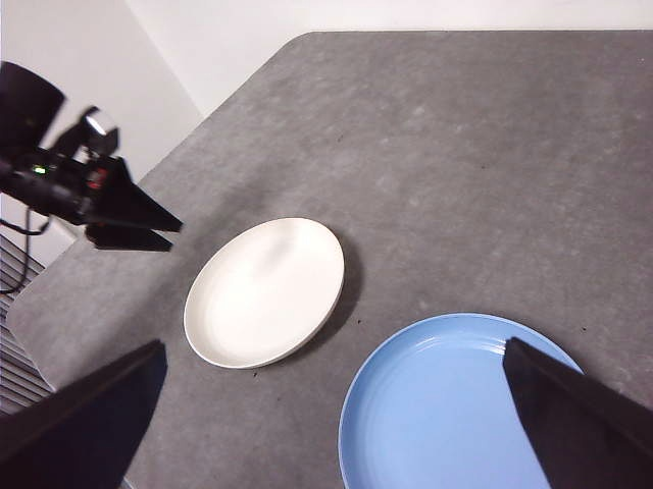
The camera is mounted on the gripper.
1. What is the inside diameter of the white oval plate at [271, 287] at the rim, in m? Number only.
0.194
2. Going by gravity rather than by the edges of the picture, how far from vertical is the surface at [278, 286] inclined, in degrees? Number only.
87
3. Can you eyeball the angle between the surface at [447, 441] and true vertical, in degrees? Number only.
87
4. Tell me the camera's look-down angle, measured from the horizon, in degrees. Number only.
45
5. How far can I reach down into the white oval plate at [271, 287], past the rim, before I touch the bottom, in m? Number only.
0.022
